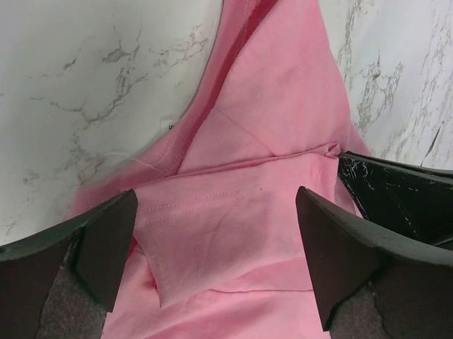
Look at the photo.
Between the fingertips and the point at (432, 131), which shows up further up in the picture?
the point at (432, 131)

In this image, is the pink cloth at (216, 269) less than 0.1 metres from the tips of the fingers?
yep

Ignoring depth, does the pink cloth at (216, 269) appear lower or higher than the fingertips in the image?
lower

